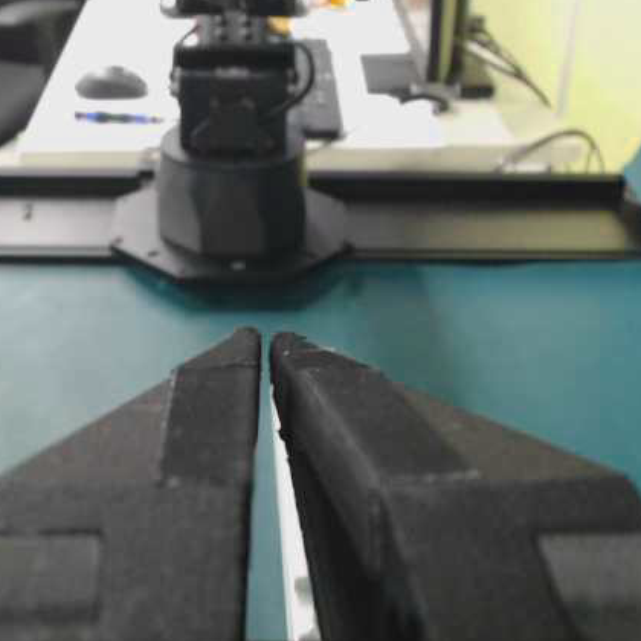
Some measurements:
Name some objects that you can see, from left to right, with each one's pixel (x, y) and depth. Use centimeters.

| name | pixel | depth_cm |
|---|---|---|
| black computer mouse | [112, 81] | 124.4 |
| black keyboard | [319, 115] | 116.6 |

